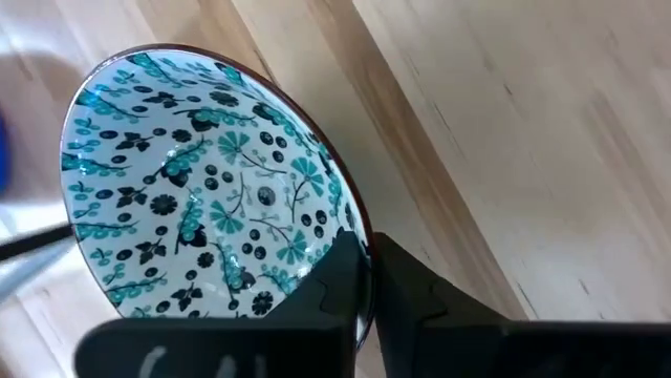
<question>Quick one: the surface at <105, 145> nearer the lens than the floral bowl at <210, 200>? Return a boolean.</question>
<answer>true</answer>
